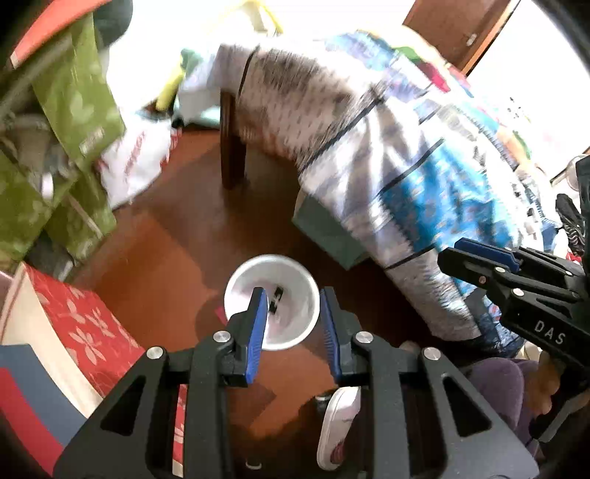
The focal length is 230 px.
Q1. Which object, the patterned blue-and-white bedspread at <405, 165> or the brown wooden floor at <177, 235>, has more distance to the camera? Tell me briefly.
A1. The brown wooden floor, by depth.

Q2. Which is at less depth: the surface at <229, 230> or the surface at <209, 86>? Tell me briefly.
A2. The surface at <209, 86> is closest.

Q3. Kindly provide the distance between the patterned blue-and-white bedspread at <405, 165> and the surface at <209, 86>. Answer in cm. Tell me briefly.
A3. Straight line: 37.0cm.

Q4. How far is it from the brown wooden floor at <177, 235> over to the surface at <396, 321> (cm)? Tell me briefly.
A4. I get 73.7cm.

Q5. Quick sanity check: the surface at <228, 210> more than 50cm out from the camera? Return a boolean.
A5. True

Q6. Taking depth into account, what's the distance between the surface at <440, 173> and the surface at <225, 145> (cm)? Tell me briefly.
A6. About 46.7cm.

